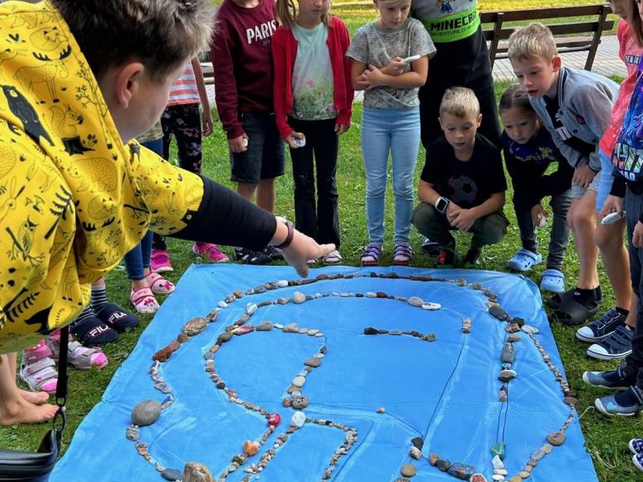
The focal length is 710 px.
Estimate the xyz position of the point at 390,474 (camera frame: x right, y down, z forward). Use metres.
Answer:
(0.26, 0.88, 2.66)

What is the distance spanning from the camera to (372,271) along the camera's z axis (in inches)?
173

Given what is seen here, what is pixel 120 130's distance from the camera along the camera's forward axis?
1.36 m

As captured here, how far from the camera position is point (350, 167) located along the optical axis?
6542 mm

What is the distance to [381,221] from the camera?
4655 millimetres

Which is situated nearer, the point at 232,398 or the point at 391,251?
the point at 232,398

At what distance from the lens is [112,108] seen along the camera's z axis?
130cm

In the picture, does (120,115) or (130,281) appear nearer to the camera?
(120,115)

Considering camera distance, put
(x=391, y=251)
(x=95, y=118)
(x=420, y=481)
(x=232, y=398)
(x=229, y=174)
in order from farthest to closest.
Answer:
(x=229, y=174) > (x=391, y=251) > (x=232, y=398) > (x=420, y=481) > (x=95, y=118)

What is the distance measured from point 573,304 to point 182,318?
2.15 meters

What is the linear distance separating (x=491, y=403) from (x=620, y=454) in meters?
0.54

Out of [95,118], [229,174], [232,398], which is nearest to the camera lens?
[95,118]

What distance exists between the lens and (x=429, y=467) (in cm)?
270

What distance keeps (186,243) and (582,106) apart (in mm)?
2786

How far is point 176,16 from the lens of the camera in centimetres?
125

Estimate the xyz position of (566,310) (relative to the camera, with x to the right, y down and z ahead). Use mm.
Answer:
(1349, 384, 3883)

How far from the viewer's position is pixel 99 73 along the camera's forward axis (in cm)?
124

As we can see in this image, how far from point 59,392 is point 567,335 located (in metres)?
2.77

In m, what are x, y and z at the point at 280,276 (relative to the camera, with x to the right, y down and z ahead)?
(-0.25, 0.22, 4.33)

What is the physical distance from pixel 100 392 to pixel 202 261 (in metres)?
1.51

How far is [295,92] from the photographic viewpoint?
174 inches

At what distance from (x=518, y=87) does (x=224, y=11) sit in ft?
5.99
